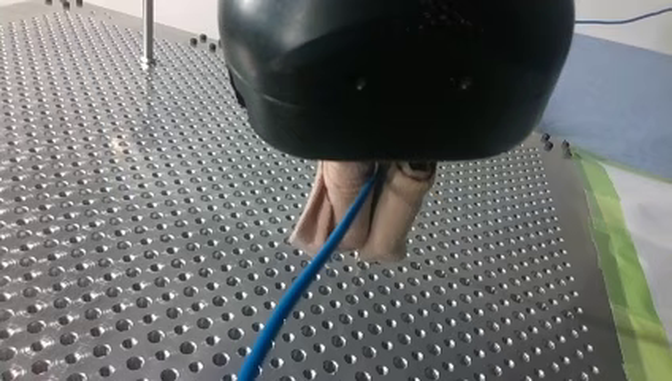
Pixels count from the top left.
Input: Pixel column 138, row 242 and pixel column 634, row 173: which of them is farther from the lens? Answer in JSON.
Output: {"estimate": "pixel column 634, row 173"}
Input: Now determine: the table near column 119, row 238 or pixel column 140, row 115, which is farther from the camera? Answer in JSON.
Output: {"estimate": "pixel column 140, row 115"}
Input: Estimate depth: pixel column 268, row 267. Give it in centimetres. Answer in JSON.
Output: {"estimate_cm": 34.3}
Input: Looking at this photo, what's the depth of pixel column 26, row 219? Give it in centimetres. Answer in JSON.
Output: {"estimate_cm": 33.3}
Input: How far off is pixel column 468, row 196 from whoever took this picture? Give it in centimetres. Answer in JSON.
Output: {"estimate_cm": 49.6}
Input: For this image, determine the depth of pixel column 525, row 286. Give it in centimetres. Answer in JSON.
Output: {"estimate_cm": 38.7}
